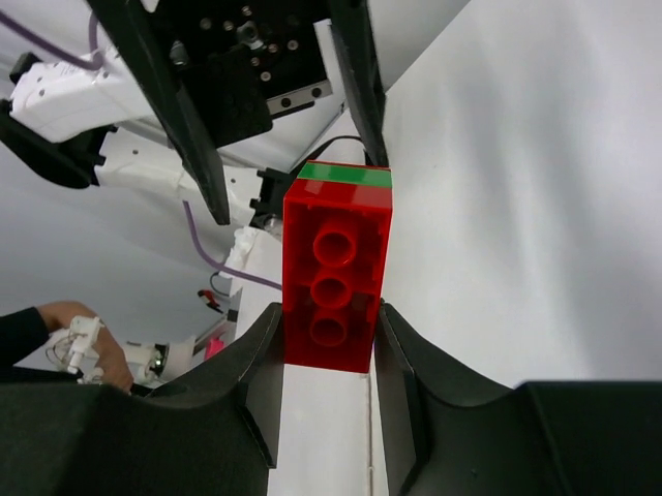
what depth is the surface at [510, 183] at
Its depth is about 16 inches.
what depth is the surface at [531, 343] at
Its depth is about 13 inches.
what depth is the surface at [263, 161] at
Its depth is about 40 inches.
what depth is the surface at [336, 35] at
Its depth is about 8 inches.
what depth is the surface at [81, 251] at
Its depth is about 53 inches.
